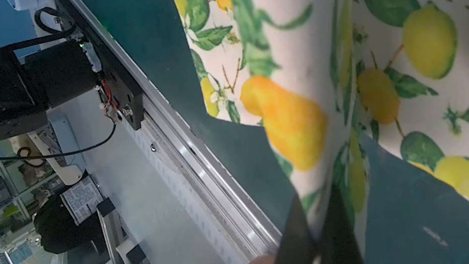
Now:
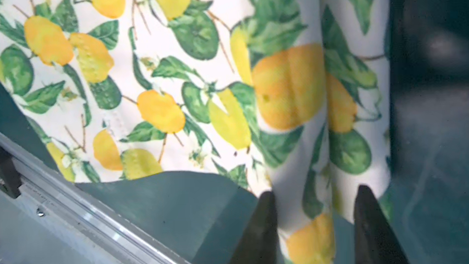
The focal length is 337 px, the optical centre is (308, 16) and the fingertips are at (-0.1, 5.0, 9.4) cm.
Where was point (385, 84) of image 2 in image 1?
out of view
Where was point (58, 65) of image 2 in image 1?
[230, 11]
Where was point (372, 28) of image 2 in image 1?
out of view
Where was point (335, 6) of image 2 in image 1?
out of view
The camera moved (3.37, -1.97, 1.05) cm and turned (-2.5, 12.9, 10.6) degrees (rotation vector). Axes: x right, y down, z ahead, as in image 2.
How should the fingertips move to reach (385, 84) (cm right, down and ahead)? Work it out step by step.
In image 1: out of view, so can't triangulate
Depth ~ 9.4 cm
Right of the camera = (x - centre x) * depth / focal length = (385 - 308) * 9.4 / 337 = 2.1 cm
Down from the camera = (y - centre y) * depth / focal length = (84 - 16) * 9.4 / 337 = 1.9 cm
Offset = (right, down, depth) - fingertips = (2.1, 1.9, 9.4) - (-0.1, 5.0, 9.4) = (2.2, -3.1, 0.0) cm
Between the fingers? no
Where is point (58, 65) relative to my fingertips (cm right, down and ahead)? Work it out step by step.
In image 1: (230, 11)
Lens distortion: small
Corrected for the turn = (230, 11) rotated by (2.5, -12.9, -10.6) degrees = (144, 18)
Shift in x = 144 - 58 = 86 px
Pixels from centre = 144 - 308 = -164 px
Depth = (focal length * move right - pixels from centre * move ahead) / shift = (337 * 3.37 - (-164) * 1.05) / 86 = (1135.69 - (-172.2)) / 86 = 1307.89 / 86 = 15.2 cm
Right of the camera = (x - centre x) * depth / focal length = (58 - 308) * 15.2 / 337 = -11.3 cm
Down from the camera = (y - centre y) * depth / focal length = (65 - 16) * 15.2 / 337 = 2.2 cm
Offset = (right, down, depth) - fingertips = (-11.3, 2.2, 15.2) - (-0.1, 5.0, 9.4) = (-11.2, -2.8, 5.8) cm
Between the fingers? no
